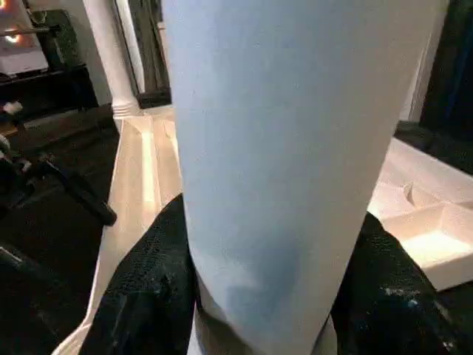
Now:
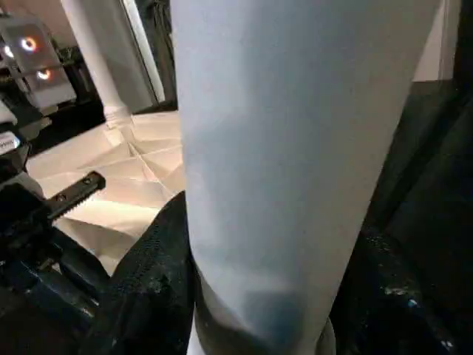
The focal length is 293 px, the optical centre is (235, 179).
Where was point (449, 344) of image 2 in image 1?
on the gripper
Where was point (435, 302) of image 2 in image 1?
on the gripper
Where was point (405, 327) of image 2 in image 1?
on the gripper
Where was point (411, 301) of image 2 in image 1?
on the gripper
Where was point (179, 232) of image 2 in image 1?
on the gripper
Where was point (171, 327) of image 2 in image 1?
on the gripper
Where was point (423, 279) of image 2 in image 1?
on the gripper
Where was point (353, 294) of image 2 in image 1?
on the gripper
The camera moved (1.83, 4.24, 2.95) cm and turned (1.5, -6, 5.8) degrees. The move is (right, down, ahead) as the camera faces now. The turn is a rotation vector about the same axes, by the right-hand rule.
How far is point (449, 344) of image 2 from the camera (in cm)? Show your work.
In image 1: it moves with the camera, so can't triangulate
Depth ≈ 5.2 cm
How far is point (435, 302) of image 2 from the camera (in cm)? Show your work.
In image 1: it moves with the camera, so can't triangulate
Depth ≈ 5.8 cm
